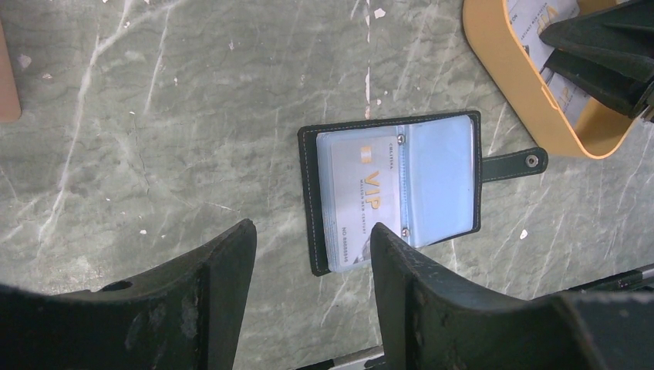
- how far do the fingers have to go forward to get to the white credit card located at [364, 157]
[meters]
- 0.079 m
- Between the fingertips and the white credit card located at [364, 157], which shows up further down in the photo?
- the fingertips
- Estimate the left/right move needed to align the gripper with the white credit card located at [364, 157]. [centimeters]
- right: 3.1 cm
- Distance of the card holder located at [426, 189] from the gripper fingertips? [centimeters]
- 13.5 cm
